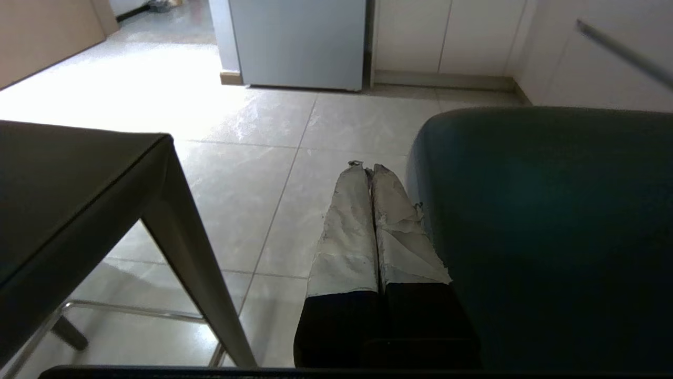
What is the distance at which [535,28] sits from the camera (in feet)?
4.762

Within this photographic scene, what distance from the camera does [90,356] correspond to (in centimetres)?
71.7

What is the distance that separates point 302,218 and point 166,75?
4.623 feet

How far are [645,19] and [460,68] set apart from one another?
82.6 centimetres

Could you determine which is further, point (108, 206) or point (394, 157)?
point (394, 157)

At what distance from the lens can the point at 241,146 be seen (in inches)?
53.30

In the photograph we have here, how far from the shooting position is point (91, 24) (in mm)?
2243

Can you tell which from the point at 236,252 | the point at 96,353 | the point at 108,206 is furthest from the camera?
the point at 236,252

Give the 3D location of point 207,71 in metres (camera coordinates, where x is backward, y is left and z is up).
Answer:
(-1.936, 0.740, 0.705)

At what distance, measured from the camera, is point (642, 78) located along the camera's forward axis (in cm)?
86.7

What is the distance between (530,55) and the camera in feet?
4.905

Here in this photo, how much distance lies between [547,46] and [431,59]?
49.5 cm

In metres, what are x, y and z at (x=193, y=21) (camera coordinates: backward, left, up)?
(-2.610, 1.107, 1.341)

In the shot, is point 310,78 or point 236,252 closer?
point 236,252

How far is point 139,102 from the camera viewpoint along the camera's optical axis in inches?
64.60

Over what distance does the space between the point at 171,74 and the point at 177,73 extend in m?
0.036

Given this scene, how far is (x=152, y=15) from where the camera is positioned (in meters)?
2.752

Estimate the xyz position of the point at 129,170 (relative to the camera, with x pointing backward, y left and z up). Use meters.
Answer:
(-0.276, 0.169, 0.020)

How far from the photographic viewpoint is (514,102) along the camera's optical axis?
164.3 centimetres

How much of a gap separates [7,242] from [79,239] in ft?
0.118

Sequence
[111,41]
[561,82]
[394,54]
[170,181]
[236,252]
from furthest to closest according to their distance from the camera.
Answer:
1. [111,41]
2. [394,54]
3. [561,82]
4. [236,252]
5. [170,181]

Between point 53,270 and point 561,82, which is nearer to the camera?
point 53,270

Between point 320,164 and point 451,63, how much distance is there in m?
0.905
